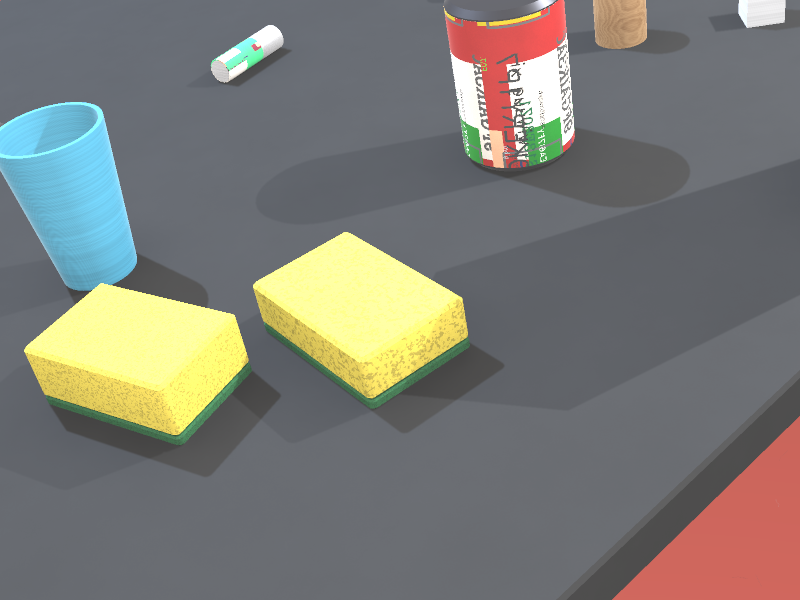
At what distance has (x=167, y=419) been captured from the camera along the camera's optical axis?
0.542m

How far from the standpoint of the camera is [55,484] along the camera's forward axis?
1.789 ft

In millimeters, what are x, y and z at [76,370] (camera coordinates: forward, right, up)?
(559, -164, -36)

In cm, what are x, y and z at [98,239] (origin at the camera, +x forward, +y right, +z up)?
(66.5, -18.2, 3.6)

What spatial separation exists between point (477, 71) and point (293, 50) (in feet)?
1.004

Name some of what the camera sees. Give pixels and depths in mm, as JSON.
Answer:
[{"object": "can", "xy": [511, 80], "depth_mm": 675}]

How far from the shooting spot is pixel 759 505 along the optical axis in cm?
139.6

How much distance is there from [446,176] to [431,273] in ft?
0.362

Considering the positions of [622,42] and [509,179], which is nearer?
[509,179]

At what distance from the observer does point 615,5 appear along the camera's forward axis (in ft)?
2.689

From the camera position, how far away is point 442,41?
90.5 centimetres

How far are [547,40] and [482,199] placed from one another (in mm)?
105

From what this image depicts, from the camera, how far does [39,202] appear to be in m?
0.640

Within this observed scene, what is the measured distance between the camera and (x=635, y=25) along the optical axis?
0.830 m

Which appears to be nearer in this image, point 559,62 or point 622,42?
point 559,62

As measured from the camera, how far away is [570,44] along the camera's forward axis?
86.0cm

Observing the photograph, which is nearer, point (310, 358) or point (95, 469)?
point (95, 469)

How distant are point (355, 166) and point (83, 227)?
19.4cm
